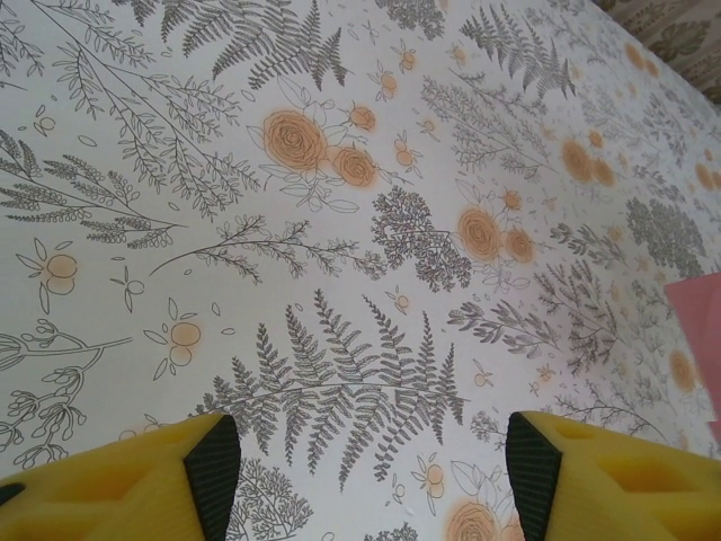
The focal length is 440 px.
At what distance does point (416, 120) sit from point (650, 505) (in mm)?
300

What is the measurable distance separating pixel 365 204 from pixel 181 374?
144mm

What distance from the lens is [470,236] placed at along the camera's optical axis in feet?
1.03

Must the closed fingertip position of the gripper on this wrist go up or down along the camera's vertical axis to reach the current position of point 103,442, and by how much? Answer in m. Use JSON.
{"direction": "down", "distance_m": 0.035}

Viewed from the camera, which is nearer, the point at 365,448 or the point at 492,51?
the point at 365,448

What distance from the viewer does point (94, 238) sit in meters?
0.19

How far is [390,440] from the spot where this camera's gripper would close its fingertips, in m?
0.16

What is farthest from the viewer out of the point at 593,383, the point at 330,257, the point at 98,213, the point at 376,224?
the point at 593,383

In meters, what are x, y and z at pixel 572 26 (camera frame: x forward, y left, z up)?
(0.498, -0.239, 0.281)

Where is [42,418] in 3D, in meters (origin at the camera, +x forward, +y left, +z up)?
(0.168, 0.124, -0.057)

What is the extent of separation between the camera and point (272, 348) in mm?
220

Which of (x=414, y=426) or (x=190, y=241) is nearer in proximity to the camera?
(x=190, y=241)

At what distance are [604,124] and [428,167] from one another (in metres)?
0.28

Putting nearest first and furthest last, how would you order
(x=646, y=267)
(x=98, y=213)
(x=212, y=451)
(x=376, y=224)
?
(x=212, y=451), (x=98, y=213), (x=376, y=224), (x=646, y=267)

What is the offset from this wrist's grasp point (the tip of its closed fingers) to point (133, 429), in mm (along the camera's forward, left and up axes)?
(88, 98, -32)

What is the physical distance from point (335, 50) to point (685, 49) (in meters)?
0.57

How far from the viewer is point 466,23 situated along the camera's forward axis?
1.280 ft

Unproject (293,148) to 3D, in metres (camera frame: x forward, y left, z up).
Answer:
(0.260, 0.042, 0.073)

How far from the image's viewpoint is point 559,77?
1.468ft

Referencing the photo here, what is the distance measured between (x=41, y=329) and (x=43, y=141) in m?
0.09

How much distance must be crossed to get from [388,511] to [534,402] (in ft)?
0.44

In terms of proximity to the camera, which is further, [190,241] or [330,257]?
[330,257]

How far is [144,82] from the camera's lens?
22.5 centimetres

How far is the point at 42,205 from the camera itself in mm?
187

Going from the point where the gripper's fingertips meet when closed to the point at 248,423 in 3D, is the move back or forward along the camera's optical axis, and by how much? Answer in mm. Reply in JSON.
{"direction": "forward", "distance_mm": 111}

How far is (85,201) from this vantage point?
7.71 inches

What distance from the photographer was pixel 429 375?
0.26 meters
